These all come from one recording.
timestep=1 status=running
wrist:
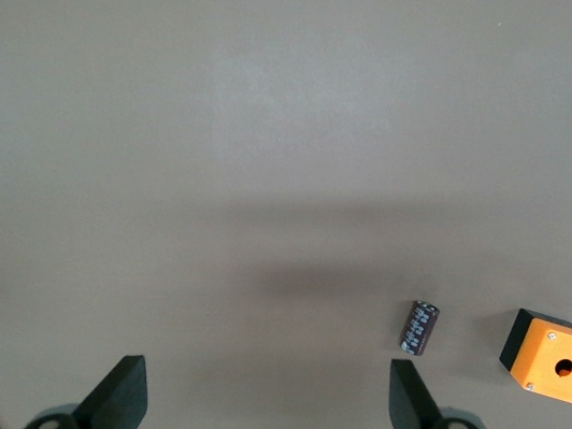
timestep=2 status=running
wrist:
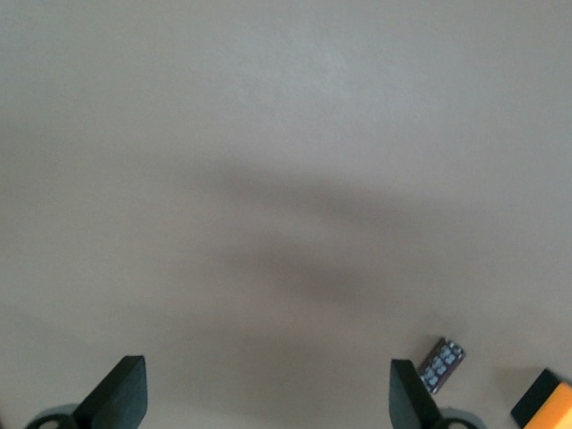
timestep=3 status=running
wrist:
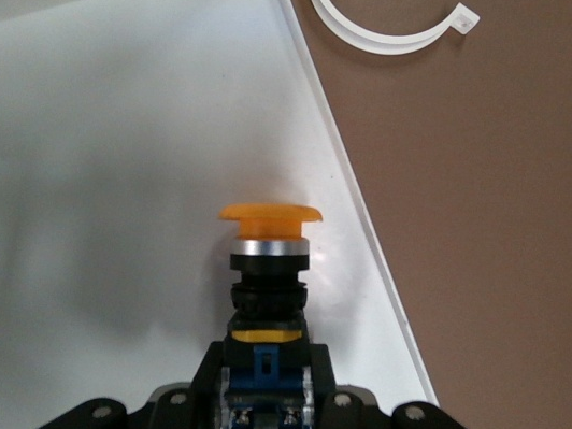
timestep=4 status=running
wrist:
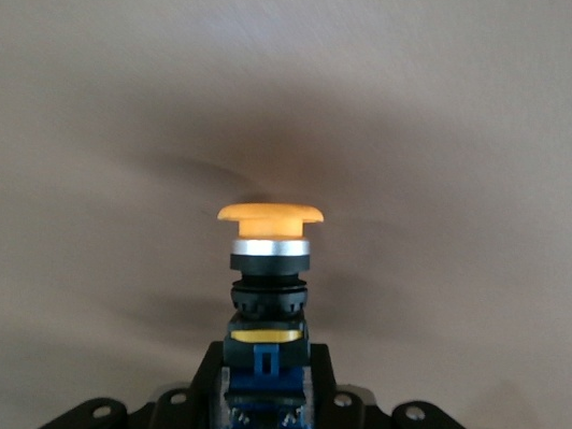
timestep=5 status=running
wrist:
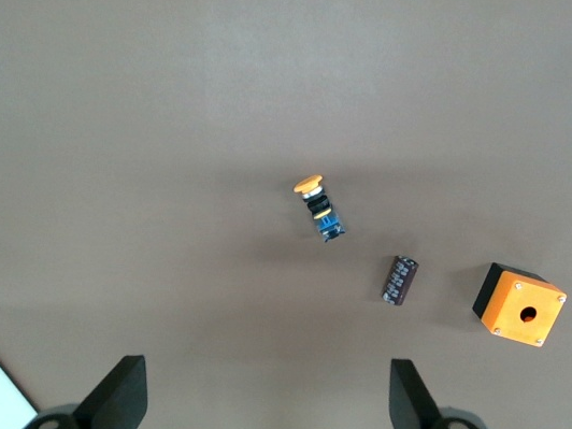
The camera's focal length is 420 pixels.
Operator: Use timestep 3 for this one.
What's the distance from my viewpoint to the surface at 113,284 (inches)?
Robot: 7.2
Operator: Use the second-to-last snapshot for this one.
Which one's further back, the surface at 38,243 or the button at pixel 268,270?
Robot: surface at 38,243
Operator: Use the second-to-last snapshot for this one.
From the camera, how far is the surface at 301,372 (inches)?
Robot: 5.5
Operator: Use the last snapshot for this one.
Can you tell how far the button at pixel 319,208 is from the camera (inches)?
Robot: 20.4
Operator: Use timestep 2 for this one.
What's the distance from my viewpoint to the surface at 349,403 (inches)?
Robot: 20.4
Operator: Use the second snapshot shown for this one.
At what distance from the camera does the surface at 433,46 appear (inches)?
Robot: 16.7
